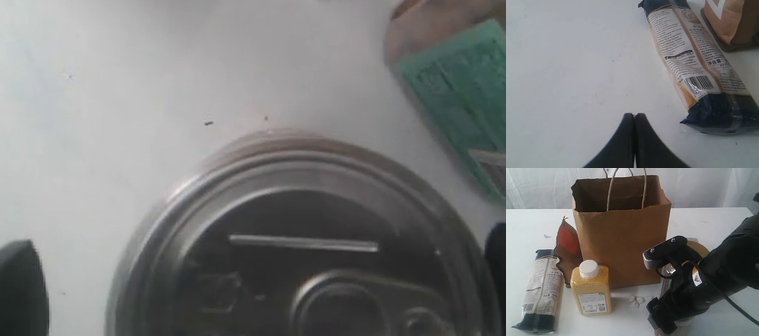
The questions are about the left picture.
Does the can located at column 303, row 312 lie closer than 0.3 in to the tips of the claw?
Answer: no
